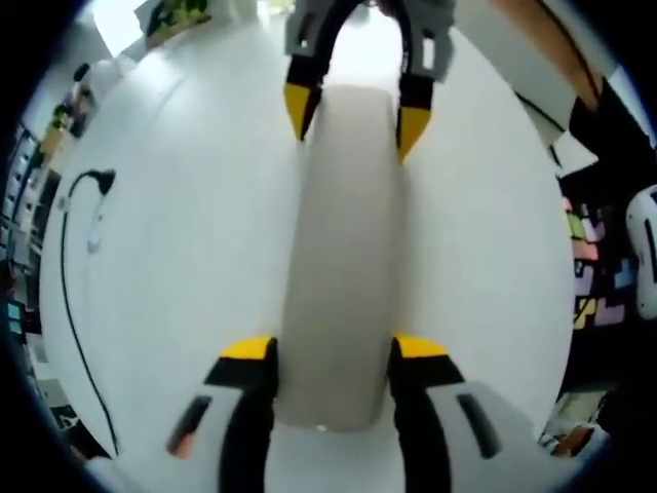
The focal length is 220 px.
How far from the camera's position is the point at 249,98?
7.02 inches

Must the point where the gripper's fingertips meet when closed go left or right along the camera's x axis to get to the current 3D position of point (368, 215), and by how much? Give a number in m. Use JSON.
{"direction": "right", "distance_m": 0.020}

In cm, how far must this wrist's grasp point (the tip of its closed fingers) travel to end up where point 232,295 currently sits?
6.7

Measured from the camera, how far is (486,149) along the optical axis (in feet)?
0.53

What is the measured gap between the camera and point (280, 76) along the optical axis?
189 mm

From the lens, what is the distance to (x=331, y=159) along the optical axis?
0.389 ft

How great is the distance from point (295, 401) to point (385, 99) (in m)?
0.20

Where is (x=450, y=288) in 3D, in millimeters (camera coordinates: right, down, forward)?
(77, 30, 128)

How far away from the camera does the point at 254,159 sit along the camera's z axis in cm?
15.4

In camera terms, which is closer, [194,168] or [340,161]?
[340,161]

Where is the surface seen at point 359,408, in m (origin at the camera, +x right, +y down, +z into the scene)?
(0.012, 0.082, 0.084)

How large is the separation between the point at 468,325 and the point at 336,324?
98mm

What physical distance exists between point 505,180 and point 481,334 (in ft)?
0.47

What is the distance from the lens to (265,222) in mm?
140

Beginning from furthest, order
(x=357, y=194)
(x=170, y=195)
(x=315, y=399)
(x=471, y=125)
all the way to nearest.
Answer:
(x=471, y=125) > (x=170, y=195) > (x=357, y=194) > (x=315, y=399)

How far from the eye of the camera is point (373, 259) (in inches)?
4.09

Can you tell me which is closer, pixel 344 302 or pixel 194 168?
pixel 344 302

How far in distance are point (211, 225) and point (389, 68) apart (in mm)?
265

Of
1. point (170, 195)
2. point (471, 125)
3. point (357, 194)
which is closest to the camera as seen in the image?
point (357, 194)

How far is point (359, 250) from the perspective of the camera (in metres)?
0.10

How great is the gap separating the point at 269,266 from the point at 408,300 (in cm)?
9.0

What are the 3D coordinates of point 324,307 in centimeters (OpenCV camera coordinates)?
(-0.5, 3.0, 9.8)

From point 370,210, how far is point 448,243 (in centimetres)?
6.8

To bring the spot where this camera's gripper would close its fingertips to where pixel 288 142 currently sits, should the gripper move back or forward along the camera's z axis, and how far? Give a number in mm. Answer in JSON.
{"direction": "forward", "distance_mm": 34}

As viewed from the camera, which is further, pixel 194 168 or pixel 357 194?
pixel 194 168

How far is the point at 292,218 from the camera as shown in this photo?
0.461 feet

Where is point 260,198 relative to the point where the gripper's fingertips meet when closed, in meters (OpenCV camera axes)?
(-0.051, -0.082, 0.020)
